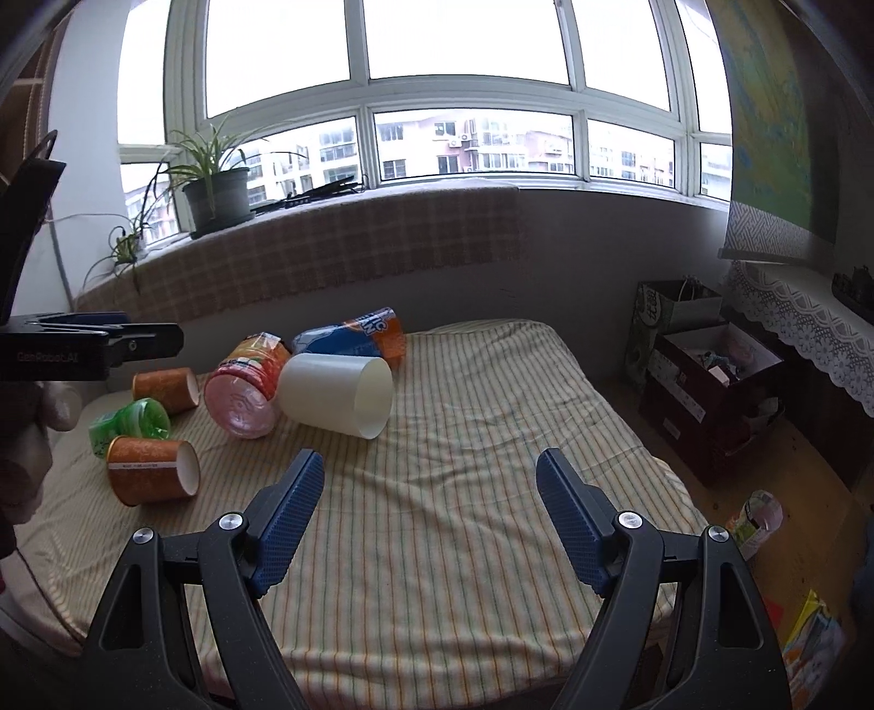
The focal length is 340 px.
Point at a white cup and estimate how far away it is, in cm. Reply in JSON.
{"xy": [335, 392], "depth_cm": 26.9}
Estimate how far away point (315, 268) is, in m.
0.499
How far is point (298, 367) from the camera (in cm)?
29.5
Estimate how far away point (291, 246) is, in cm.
47.3
